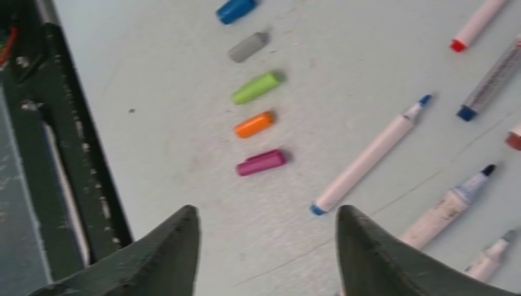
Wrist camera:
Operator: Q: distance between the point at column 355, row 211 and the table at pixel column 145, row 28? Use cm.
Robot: 35.4
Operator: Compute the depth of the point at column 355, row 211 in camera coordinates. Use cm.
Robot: 13.2
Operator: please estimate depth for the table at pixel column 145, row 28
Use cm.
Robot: 42.4
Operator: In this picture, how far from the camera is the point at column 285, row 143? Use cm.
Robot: 32.9
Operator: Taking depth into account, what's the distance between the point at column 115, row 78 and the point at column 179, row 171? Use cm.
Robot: 13.5
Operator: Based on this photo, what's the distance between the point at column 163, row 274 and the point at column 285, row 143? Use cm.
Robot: 23.7
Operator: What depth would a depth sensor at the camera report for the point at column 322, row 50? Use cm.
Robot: 31.7
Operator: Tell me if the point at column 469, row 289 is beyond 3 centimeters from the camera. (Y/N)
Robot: Y.
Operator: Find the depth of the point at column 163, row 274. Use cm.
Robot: 9.7
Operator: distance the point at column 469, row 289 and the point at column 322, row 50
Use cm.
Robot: 26.3
